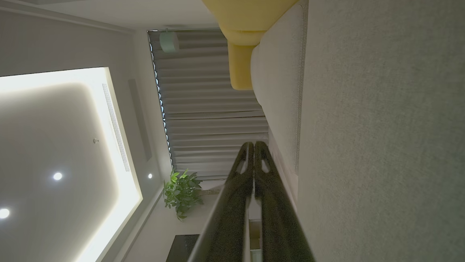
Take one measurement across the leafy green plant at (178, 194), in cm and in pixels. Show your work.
True span ≈ 71.1 cm
Edges: (165, 205), (197, 179)
Apparent span = √((197 - 165)² + (205 - 179)²) = 41 px
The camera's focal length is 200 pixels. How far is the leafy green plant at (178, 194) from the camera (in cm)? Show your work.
Distance from the camera = focal length × true span / apparent span = 200 × 71.1 / 41 = 346.8 cm
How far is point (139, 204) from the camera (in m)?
2.978
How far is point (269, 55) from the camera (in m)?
0.901
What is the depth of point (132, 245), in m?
2.779
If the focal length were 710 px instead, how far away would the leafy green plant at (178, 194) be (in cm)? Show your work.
Distance from the camera = focal length × true span / apparent span = 710 × 71.1 / 41 = 1231.2 cm
